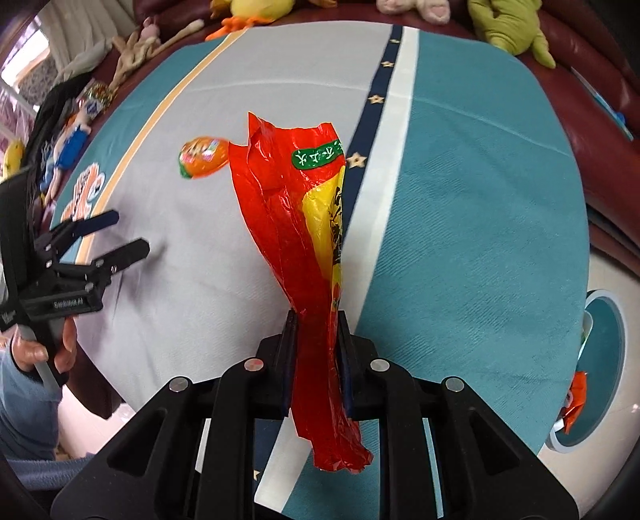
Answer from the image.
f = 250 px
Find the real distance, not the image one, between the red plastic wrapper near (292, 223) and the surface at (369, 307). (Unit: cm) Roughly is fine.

9 cm

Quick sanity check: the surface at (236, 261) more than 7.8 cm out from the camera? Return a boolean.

True

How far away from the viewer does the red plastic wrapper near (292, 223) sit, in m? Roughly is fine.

0.10 m

